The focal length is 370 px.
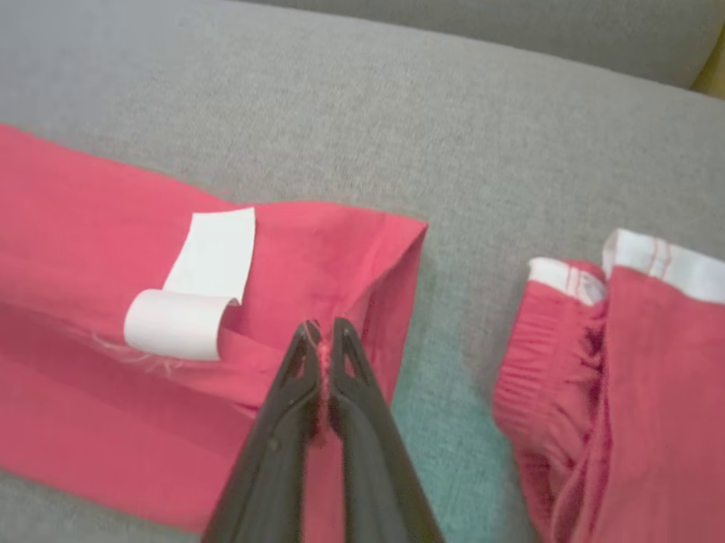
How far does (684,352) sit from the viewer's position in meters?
0.123

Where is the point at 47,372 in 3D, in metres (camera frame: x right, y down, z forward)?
(-0.127, 0.040, 0.133)

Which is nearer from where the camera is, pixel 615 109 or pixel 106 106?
pixel 106 106

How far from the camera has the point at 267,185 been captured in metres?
0.180

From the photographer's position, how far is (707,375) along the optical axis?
0.391 feet

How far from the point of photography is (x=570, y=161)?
0.657 feet

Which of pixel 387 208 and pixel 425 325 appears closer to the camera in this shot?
pixel 425 325

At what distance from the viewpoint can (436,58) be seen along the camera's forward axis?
238 mm

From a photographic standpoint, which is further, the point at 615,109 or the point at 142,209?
the point at 615,109

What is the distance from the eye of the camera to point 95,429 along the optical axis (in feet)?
0.417

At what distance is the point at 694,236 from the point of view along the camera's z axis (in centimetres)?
18.5

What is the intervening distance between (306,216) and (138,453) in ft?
0.359

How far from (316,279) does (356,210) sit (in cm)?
3.3

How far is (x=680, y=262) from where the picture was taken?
13.3 centimetres

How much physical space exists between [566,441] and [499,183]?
0.399ft

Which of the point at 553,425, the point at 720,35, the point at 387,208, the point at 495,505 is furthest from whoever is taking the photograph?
the point at 720,35

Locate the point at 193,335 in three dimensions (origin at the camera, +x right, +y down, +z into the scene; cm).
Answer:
(-4.5, 1.7, 9.5)

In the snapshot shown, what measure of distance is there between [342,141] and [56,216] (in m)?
0.134

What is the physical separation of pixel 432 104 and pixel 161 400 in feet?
0.646

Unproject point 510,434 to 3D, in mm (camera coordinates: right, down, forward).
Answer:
(47, 52, 119)

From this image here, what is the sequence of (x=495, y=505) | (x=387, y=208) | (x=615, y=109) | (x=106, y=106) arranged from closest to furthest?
(x=495, y=505), (x=387, y=208), (x=106, y=106), (x=615, y=109)

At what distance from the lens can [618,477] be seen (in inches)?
3.78

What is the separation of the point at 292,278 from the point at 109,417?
0.090 metres
